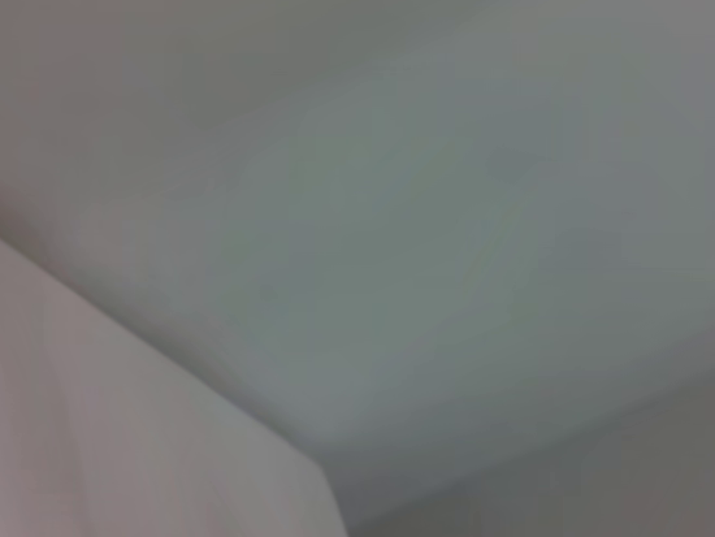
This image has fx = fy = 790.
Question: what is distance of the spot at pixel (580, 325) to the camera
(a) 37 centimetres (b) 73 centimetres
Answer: (b) 73 centimetres

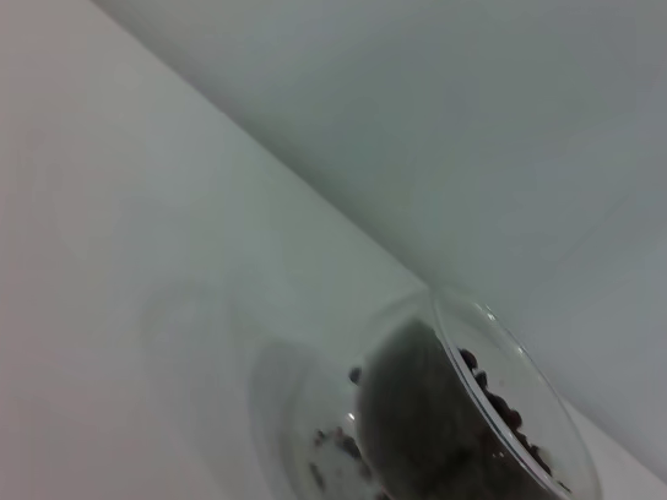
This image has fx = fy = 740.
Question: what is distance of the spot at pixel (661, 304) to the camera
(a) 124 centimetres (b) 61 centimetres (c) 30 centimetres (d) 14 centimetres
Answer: (b) 61 centimetres

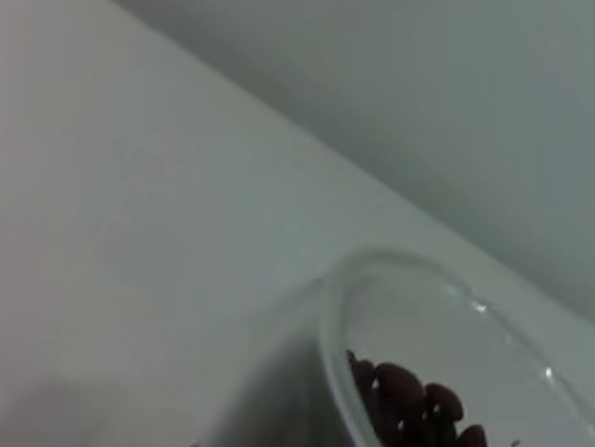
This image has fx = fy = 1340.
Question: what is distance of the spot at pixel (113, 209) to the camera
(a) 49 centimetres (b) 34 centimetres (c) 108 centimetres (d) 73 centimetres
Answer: (b) 34 centimetres

